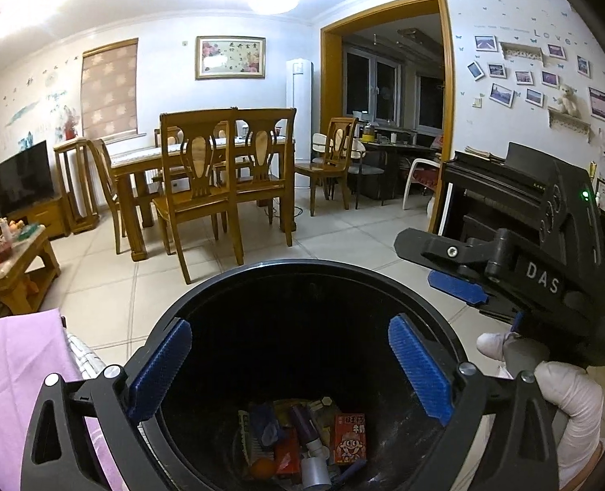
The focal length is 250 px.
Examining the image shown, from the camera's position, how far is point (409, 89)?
3917mm

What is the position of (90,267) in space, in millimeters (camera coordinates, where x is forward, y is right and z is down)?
(1508, -1756, 176)

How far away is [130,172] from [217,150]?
2.315 ft

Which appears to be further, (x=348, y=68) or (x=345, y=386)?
(x=348, y=68)

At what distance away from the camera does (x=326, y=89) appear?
312.9 centimetres

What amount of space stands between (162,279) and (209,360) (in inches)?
58.15

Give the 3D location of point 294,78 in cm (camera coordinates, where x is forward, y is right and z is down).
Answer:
(282.0, -8.4, -226.7)

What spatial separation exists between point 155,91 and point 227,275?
3.433m

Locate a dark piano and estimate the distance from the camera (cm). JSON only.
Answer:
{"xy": [489, 190], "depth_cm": 111.3}

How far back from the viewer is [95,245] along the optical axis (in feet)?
6.012

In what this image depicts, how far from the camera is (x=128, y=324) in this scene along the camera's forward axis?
42.62 inches

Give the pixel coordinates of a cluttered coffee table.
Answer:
(9, 247)

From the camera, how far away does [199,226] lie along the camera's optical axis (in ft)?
7.285

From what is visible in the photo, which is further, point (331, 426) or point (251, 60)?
point (251, 60)

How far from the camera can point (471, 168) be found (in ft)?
4.178

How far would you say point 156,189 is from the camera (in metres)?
1.948

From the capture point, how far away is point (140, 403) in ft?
0.184

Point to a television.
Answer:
(21,178)

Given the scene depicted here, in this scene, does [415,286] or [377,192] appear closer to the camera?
[415,286]

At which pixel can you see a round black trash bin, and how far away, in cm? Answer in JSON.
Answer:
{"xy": [231, 279], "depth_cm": 27.2}

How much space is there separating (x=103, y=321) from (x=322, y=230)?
1864mm

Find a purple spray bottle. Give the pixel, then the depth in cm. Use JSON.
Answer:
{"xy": [306, 426], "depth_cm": 32.1}

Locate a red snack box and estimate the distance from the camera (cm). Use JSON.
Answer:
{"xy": [350, 438], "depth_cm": 28.6}
